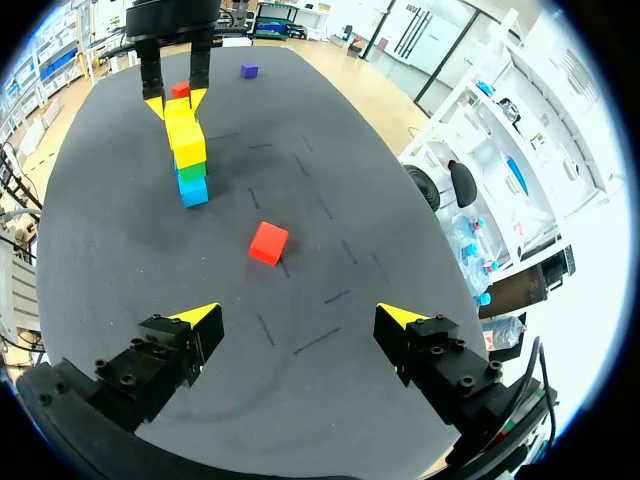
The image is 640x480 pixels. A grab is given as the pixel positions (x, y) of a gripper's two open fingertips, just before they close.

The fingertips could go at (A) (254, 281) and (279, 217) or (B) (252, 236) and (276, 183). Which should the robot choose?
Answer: A

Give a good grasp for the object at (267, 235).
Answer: [[245, 237], [289, 256]]

